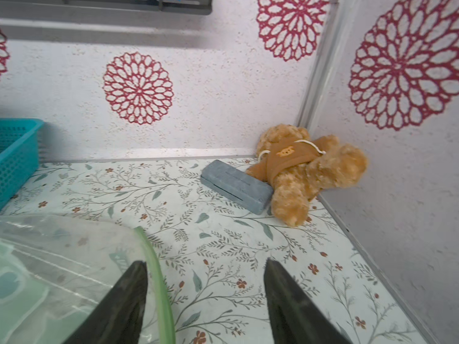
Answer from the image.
Q: From what the wrist cam shows, up or down to be dead-on the green zip strip?
A: down
Q: Please say if the green zip strip is on the left or right of the tool.
A: left
Q: Determine if the end effector, advanced 40 mm along its pointing direction, would still be short of the green zip strip. Reply YES or NO.
A: YES.
